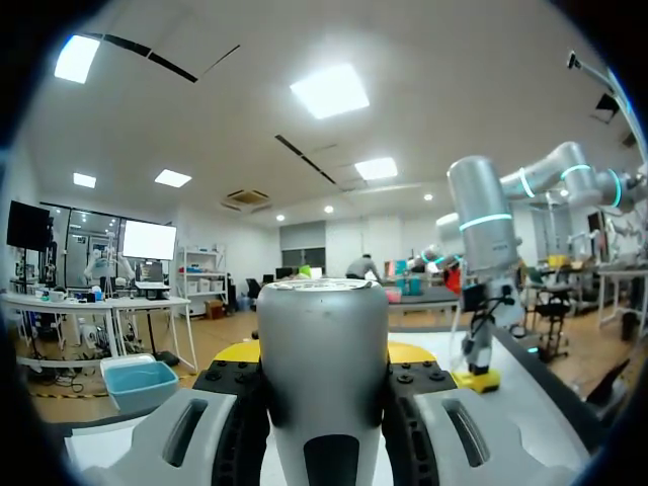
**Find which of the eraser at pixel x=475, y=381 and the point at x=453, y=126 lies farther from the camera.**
point at x=453, y=126

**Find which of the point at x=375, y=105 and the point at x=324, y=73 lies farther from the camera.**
point at x=375, y=105

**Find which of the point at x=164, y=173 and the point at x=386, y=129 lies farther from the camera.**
point at x=164, y=173

